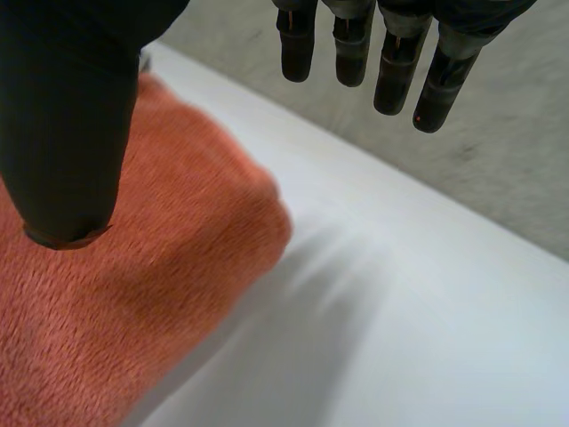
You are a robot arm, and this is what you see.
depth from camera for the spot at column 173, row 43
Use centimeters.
76 cm.
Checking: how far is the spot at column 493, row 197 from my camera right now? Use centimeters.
52 cm.
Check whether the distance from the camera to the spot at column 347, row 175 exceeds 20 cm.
Yep.
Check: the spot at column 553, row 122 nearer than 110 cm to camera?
Yep.
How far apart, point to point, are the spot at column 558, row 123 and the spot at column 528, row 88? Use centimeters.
6 cm.
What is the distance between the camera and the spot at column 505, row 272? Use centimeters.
39 cm.
